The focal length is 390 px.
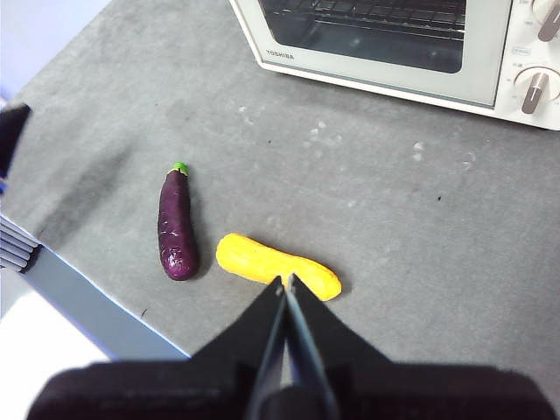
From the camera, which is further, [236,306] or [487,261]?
[236,306]

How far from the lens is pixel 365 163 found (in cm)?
44.3

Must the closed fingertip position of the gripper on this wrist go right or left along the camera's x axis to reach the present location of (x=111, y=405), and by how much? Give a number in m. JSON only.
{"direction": "left", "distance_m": 0.023}

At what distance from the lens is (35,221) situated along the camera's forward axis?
1.825 feet

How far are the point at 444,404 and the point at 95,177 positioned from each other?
1.949 feet

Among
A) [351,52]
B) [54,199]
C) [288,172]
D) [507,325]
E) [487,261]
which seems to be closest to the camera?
[507,325]

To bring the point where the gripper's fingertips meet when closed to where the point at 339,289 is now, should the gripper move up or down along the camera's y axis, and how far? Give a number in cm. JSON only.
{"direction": "down", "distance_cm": 4.8}

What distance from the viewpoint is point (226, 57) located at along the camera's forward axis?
0.617m

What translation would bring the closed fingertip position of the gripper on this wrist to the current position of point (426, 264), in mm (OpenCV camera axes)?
(130, 26, 234)

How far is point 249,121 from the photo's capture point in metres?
0.531

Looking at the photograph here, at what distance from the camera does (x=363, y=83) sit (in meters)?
0.456

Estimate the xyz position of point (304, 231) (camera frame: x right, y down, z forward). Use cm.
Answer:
(1.8, 2.4, 42.3)

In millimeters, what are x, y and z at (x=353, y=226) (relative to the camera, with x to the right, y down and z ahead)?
(69, 18, 409)

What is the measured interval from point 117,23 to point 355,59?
1.852 ft

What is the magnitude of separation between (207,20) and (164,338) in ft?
1.751

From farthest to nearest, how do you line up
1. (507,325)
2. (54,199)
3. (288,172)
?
(54,199) → (288,172) → (507,325)

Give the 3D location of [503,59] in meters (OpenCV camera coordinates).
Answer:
(0.183, -0.126, 0.335)

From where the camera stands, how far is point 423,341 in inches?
13.24

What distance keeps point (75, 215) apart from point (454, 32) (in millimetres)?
501

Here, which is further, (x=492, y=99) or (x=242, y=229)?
(x=242, y=229)

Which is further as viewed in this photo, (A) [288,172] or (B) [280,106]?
(B) [280,106]

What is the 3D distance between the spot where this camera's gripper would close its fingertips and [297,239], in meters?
0.287

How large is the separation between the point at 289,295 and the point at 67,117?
0.680m

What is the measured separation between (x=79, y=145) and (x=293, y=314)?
0.614 metres

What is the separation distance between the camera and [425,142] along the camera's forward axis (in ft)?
1.424

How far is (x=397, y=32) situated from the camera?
37.4cm

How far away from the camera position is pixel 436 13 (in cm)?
33.5
